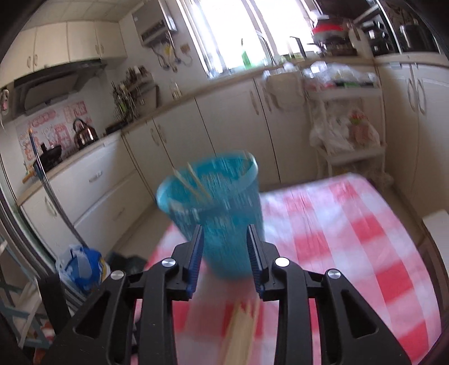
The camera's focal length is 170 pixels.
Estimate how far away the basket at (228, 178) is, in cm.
26.3
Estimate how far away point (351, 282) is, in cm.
16.2
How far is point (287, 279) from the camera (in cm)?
6.4
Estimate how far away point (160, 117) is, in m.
1.07
